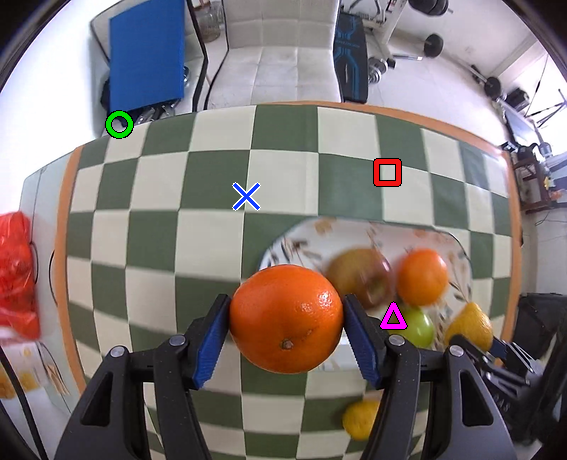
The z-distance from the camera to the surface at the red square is 9.4 in.
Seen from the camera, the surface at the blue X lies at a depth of 9.2 in.
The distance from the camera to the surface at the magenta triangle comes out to 8.7 in.
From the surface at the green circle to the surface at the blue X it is 29.5 in.
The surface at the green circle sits 21.2 in from the camera.
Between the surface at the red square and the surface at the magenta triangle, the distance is 6.8 in.
